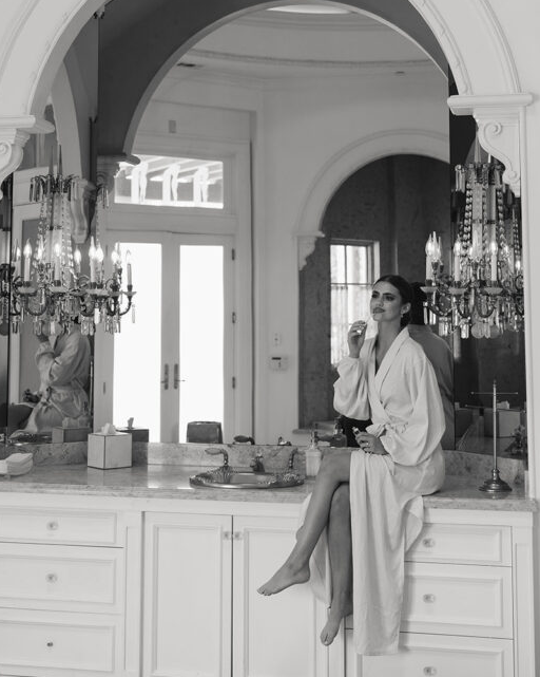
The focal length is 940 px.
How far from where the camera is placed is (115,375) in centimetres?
458

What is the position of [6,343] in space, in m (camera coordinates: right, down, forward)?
(-1.24, 0.02, 4.42)

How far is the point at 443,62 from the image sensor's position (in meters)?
4.30

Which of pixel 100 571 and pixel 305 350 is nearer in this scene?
pixel 100 571

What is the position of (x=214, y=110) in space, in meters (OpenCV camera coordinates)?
(-0.28, -1.13, 4.64)

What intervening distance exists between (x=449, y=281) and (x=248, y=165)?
1.17 meters

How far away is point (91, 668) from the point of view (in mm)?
3744

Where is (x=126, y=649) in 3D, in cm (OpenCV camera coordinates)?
(-56, 120, 371)

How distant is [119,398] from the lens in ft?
15.0

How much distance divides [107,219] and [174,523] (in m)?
1.65

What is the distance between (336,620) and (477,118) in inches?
77.1

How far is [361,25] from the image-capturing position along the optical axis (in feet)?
14.6

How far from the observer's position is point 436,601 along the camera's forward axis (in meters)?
3.53

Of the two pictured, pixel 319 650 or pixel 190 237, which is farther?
pixel 190 237

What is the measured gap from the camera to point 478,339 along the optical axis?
13.2 ft

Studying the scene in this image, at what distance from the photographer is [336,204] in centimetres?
449

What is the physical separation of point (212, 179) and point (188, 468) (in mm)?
1412

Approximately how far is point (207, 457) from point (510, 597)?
1.57 metres

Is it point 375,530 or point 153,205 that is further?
point 153,205

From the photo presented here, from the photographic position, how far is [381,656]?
354 centimetres

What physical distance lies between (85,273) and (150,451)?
3.01ft
